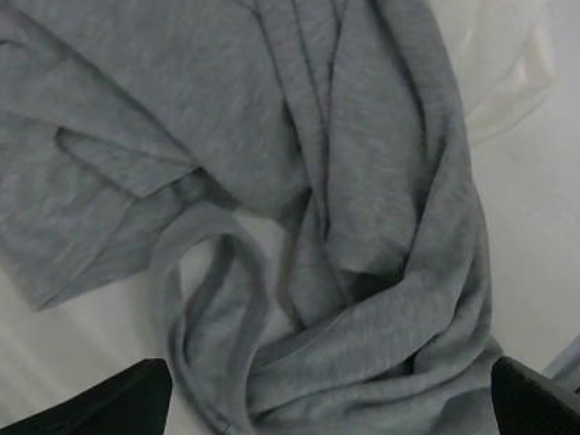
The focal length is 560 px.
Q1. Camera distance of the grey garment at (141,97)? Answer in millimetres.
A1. 247 mm

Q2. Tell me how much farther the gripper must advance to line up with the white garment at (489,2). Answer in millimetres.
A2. 204 mm

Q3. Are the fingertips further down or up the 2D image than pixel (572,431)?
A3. up

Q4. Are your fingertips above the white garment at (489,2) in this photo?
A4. nope

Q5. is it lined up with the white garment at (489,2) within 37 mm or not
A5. nope

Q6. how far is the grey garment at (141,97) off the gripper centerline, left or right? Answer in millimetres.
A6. 83 mm left

